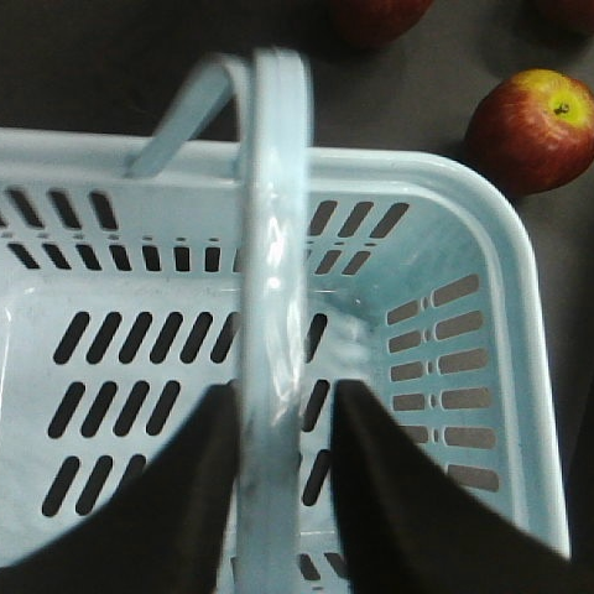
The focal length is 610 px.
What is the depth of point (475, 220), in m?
0.26
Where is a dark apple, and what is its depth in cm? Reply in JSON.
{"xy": [536, 130], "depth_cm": 35.1}
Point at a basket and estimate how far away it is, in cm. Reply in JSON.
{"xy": [82, 266], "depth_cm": 33.9}
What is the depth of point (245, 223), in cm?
11.7
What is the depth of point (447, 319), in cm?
29.5
